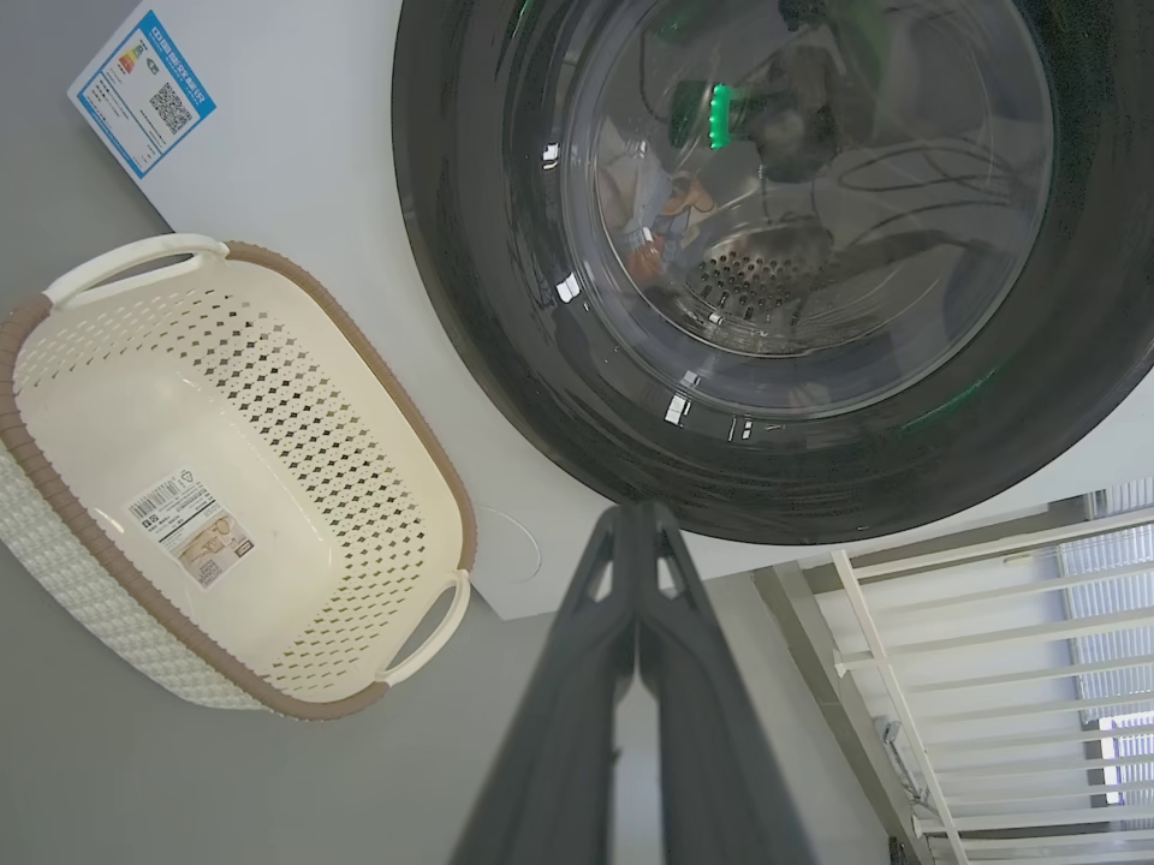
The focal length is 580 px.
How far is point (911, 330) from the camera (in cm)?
38.0
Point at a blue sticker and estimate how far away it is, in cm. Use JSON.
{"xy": [148, 103], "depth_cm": 38.4}
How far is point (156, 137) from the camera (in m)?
0.396
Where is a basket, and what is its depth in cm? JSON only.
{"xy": [206, 472], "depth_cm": 42.5}
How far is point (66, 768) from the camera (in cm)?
30.9
